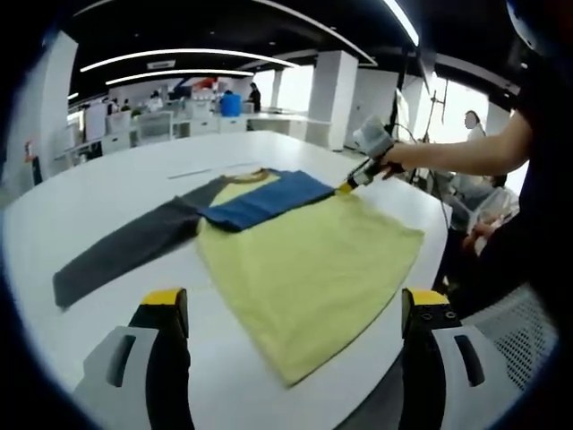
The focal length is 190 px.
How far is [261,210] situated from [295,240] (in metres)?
0.087

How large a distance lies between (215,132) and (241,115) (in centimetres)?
68.8

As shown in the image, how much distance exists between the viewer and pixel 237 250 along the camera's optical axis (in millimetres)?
247

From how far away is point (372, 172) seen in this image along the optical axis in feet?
1.284

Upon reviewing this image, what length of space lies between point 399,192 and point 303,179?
1.066 ft

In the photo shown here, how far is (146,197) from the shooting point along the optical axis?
1.078ft

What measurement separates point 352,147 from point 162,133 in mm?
4683

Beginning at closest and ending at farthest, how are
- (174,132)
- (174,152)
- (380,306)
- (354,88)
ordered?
(380,306) → (174,152) → (174,132) → (354,88)

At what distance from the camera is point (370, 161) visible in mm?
390

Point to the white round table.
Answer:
(89, 187)

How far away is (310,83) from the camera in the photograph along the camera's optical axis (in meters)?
4.675

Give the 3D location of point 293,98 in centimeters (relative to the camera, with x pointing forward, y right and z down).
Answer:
(516.4, -3.4, -346.9)

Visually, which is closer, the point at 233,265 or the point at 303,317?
the point at 303,317

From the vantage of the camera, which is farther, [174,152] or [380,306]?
[174,152]

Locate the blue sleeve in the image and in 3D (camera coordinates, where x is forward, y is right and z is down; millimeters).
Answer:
[269,198], at (376, -48, -24)

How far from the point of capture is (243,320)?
164mm

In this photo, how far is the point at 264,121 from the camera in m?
3.144

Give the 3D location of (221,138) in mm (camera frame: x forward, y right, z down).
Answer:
(884, -376, -371)

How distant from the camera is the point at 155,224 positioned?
0.849ft
